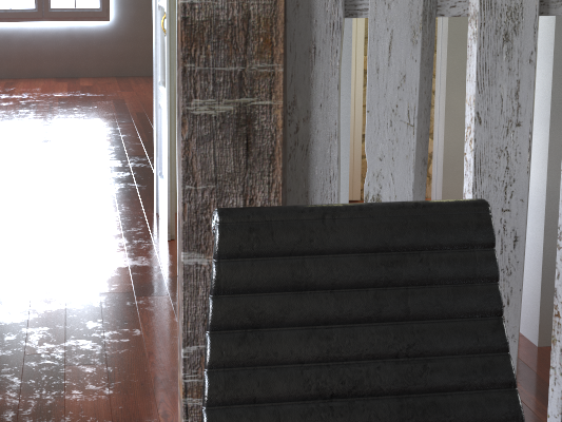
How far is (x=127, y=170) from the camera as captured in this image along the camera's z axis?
619 centimetres

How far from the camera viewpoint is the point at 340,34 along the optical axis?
1650 millimetres

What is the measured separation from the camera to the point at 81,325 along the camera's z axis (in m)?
3.60

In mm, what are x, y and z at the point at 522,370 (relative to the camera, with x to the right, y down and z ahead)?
(810, 532, 3361)

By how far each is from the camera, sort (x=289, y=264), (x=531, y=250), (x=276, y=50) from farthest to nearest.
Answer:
(x=531, y=250)
(x=276, y=50)
(x=289, y=264)

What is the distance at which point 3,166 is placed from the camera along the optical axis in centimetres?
625

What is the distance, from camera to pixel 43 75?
11.0 meters

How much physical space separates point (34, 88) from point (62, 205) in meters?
5.17

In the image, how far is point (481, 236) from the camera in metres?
1.43

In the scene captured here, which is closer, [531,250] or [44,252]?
[531,250]

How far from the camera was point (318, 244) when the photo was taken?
1378 mm

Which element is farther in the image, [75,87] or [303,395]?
[75,87]

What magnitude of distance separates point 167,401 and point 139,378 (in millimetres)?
193

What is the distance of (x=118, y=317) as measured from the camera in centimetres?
370

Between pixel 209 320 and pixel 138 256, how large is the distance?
312 cm

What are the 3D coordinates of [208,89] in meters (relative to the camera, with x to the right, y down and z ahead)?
(-0.12, -0.21, 1.58)

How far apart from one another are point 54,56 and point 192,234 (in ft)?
32.2

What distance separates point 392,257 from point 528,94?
540 mm

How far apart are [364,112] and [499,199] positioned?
11.9 ft

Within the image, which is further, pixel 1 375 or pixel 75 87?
pixel 75 87

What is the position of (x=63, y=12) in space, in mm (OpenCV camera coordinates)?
(-2560, -2337, 10694)

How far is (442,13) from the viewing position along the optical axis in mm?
1704

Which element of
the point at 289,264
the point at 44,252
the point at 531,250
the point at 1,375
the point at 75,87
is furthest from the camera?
the point at 75,87
